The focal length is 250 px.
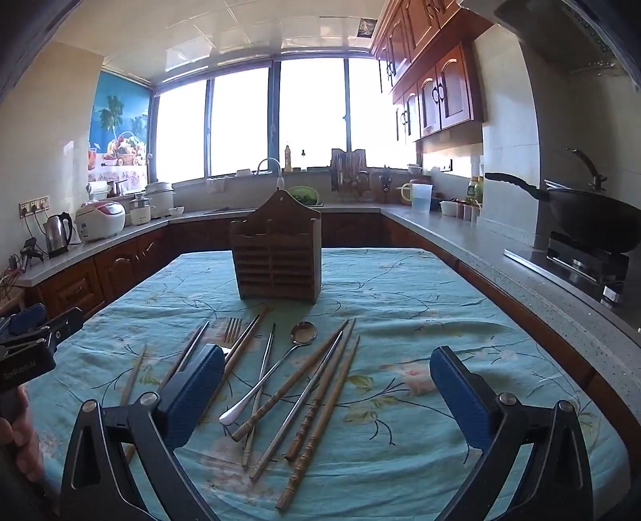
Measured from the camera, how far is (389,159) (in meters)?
2.005

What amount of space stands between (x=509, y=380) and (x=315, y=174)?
208.0cm

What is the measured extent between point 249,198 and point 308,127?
0.854 meters

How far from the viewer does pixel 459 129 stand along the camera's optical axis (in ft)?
2.914

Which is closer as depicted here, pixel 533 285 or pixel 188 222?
pixel 533 285

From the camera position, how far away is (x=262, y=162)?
6.626 feet

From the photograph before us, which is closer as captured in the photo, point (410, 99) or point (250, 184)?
point (410, 99)

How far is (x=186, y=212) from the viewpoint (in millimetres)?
2089

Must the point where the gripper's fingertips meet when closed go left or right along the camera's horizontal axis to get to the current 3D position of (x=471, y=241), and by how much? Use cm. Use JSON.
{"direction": "right", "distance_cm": 44.3}

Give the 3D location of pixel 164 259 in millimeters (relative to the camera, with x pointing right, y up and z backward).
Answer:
(-1218, 111, -1575)

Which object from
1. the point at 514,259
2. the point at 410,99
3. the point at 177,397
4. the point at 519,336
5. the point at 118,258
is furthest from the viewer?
the point at 410,99

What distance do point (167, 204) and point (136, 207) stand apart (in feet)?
1.166

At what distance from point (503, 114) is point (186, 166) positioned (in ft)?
8.499

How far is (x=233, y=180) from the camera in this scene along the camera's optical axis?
2018 millimetres

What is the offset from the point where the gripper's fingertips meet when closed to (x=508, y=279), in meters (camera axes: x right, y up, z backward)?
(0.364, 0.027, -0.266)

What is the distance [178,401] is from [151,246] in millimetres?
1817

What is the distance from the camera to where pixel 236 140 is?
2.011m

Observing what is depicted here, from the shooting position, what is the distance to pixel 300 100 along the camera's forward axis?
1.873m

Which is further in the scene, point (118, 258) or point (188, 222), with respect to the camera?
point (188, 222)

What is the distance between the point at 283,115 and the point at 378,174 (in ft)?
3.436

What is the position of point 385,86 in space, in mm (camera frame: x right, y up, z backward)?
(541, 1688, -1697)

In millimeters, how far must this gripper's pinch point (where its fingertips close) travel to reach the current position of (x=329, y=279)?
402

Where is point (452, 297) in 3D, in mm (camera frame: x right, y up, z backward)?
(244, -43, -428)

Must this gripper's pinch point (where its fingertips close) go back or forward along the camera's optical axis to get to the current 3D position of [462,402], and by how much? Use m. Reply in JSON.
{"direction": "back", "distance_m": 0.055}

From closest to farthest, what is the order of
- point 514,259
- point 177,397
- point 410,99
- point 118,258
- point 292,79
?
point 177,397
point 514,259
point 118,258
point 410,99
point 292,79

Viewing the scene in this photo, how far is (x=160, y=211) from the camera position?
6.156 ft

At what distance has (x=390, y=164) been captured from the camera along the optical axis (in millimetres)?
2008
